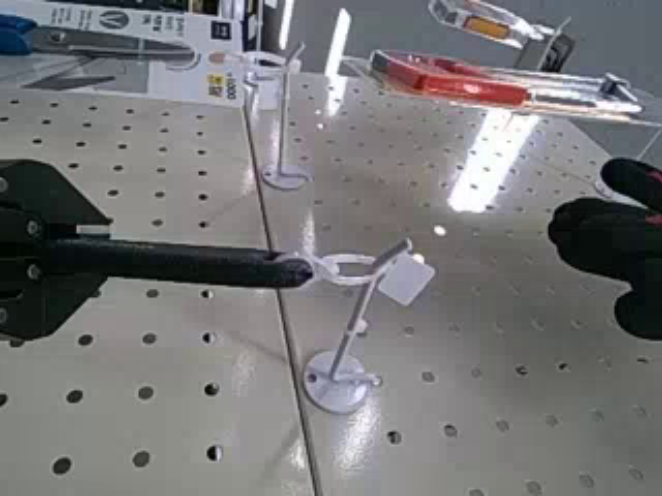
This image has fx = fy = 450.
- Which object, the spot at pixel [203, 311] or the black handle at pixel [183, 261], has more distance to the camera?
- The spot at pixel [203, 311]
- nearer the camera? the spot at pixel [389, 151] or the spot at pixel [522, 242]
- The spot at pixel [522, 242]
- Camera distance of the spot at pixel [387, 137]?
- 43.1 cm
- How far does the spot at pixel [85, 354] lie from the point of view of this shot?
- 19.5 cm
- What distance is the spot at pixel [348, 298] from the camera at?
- 26.3 cm
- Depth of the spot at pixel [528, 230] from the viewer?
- 36.8 cm
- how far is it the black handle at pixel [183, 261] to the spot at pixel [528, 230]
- 31.7 cm
